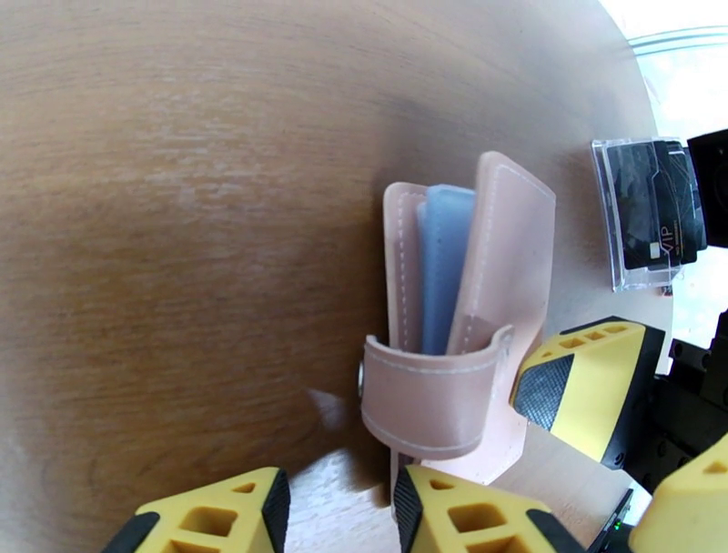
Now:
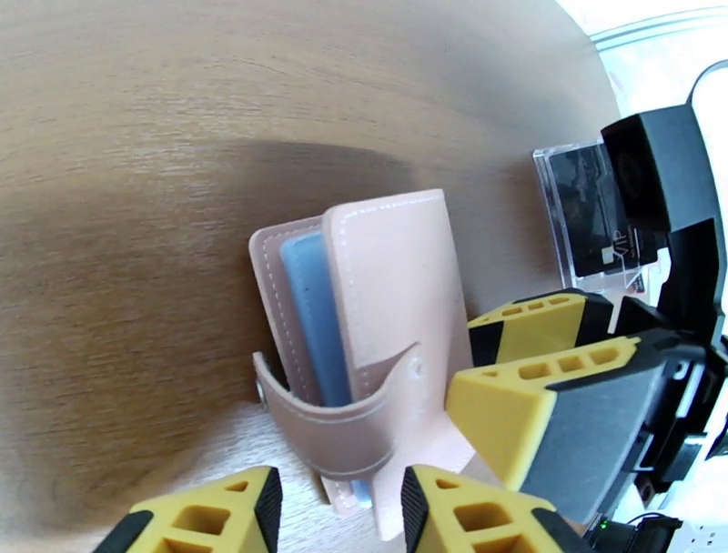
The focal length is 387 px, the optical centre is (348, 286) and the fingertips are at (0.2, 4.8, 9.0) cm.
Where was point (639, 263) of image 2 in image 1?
[680, 261]
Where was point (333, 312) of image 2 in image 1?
[458, 265]
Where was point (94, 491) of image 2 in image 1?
[145, 474]
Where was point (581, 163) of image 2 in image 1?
[635, 158]
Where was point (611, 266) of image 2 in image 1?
[656, 262]
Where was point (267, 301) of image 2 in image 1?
[391, 254]
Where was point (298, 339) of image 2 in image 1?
[413, 293]
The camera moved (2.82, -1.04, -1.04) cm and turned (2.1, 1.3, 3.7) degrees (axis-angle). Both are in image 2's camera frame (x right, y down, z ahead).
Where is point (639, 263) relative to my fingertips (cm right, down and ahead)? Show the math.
Same point in image 1: (680, 261)
Lens distortion: too large to triangulate
Depth by eye ≈ 20.3 cm
Right of the camera ≈ 20.0 cm
Down from the camera ≈ -1.6 cm
From the fingertips = (right, down, depth) - fingertips = (20.0, -1.6, 20.3) - (0.2, 4.8, 9.0) = (19.8, -6.4, 11.3) cm
Between the fingers? no
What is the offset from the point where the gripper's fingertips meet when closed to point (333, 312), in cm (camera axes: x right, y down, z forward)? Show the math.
Same point in image 1: (458, 265)
Lens distortion: small
Without the rotation = (458, 265) rotated by (-2.1, -1.3, -3.7) degrees = (447, 273)
Shift in x = 447 - 333 = 114 px
Pixels from centre = 447 - 348 = 99 px
Depth = (focal length × move right - pixels from centre × move ahead) / shift = (387 × 2.82 - 99 × (-1.04)) / 114 = (1091.34 - (-102.96)) / 114 = 1194.3 / 114 = 10.5 cm
Right of the camera = (x - centre x) × depth / focal length = (333 - 348) × 10.5 / 387 = -0.4 cm
Down from the camera = (y - centre y) × depth / focal length = (312 - 286) × 10.5 / 387 = 0.7 cm
From the fingertips = (right, down, depth) - fingertips = (-0.4, 0.7, 10.5) - (0.2, 4.8, 9.0) = (-0.6, -4.1, 1.5) cm
Between the fingers? no
